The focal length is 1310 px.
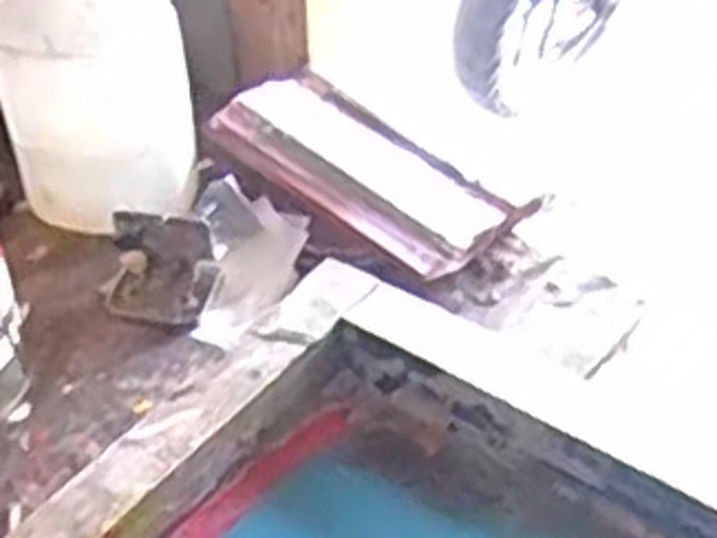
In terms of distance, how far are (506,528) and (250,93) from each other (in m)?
0.333

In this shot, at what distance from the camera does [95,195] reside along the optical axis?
792 millimetres

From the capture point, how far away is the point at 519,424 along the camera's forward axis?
65.1 centimetres

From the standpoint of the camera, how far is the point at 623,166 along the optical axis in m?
2.029

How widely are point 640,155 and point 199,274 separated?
1389mm

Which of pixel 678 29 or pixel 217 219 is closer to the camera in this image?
pixel 217 219

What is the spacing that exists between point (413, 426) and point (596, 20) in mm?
1294

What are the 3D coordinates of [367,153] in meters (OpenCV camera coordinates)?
(0.005, -0.070, 0.790)

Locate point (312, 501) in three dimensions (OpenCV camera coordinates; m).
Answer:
(-0.023, 0.114, 0.641)

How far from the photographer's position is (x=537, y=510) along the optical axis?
2.097 ft

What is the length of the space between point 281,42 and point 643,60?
47.91 inches

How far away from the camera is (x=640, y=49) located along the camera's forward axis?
1.951 meters

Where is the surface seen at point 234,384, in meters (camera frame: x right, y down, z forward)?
(-0.062, 0.058, 0.656)

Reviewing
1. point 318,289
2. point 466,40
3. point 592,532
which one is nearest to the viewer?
point 592,532

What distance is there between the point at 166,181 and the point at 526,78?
1.186m

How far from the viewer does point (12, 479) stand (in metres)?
0.672

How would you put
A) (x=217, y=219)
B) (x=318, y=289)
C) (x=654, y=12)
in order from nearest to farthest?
(x=318, y=289) < (x=217, y=219) < (x=654, y=12)

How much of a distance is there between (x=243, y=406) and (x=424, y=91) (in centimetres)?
128.3

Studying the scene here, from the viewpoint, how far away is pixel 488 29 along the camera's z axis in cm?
167.3

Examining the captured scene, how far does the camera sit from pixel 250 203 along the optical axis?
804 mm

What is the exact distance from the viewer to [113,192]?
0.793 metres

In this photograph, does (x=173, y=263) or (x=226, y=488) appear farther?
(x=173, y=263)

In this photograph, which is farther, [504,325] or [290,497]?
[504,325]
